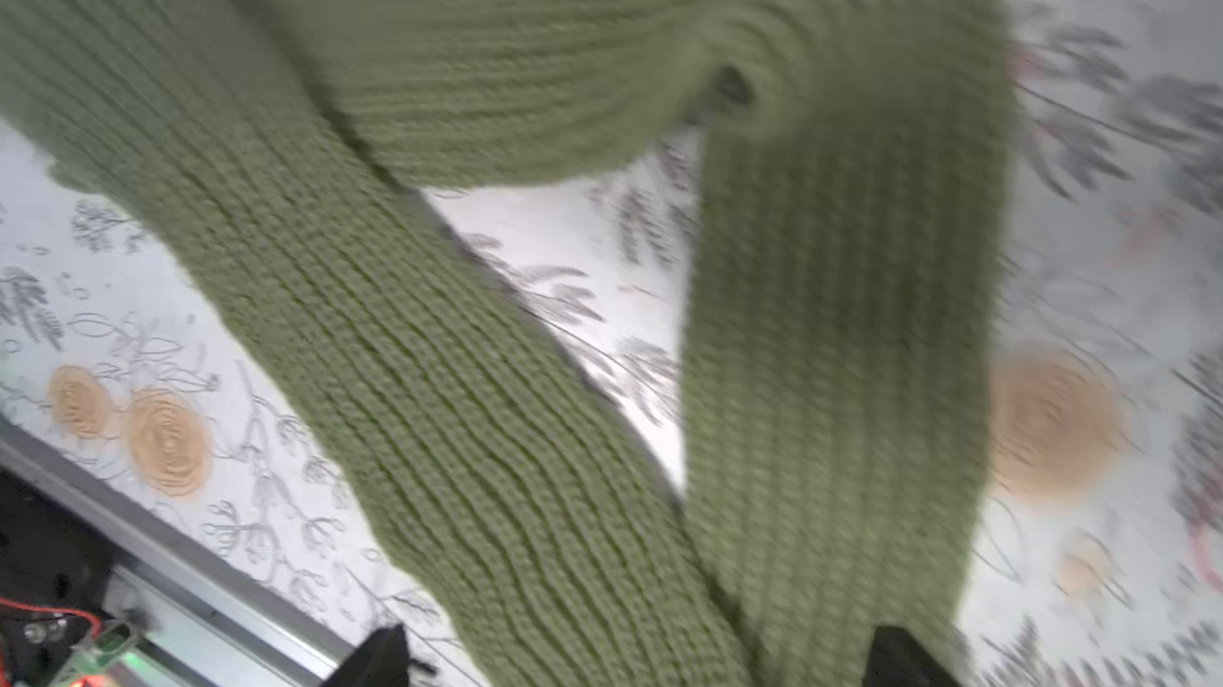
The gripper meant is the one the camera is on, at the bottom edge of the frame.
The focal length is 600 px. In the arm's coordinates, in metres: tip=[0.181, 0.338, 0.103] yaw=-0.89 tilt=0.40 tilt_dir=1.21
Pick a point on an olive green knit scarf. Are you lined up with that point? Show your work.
Olive green knit scarf: pixel (505, 18)
Going straight down, the gripper lands at: (703, 457)
Offset right in the picture ≈ -0.060 m
Offset up in the picture ≈ 0.121 m
Picture right, in the arm's axes = (cos(yaw), sin(yaw)) = (cos(-0.89), sin(-0.89)) = (0.629, -0.777)
Picture up, in the arm's axes = (-sin(yaw), cos(yaw)) = (0.777, 0.629)
Move = offset right × picture right + offset up × picture up = -0.060 × (0.629, -0.777) + 0.121 × (0.777, 0.629) = (0.056, 0.123) m
New position = tip + move = (0.181, 0.338) + (0.056, 0.123) = (0.237, 0.461) m
Distance to move = √(0.056² + 0.123²) = 0.135 m
Lined up (within 0.02 m)? 0.135 ≥ 0.02, so no
